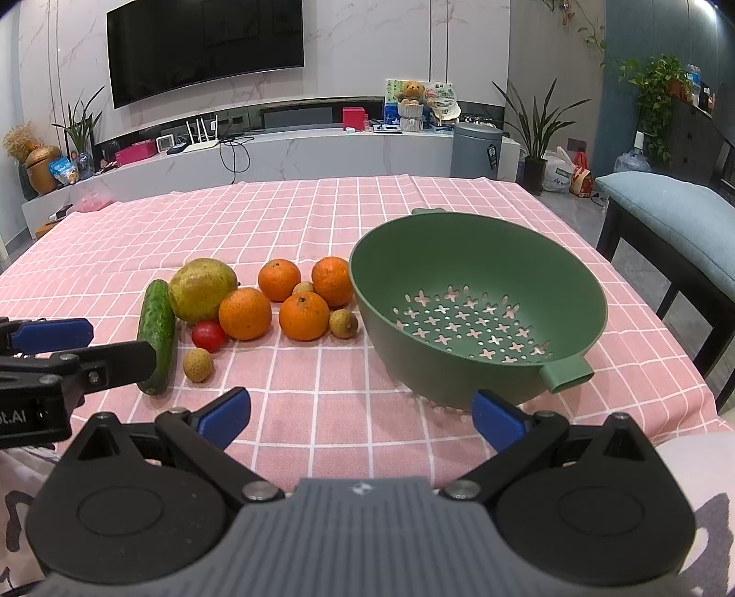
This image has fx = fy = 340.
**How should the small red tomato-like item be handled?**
Grip it gently to avoid squashing it.

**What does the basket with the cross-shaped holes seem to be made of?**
It seems to be made of plastic.

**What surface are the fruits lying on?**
They are lying on a table covered with a pink cloth with a white grid pattern.

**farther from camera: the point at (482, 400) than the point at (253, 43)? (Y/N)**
N

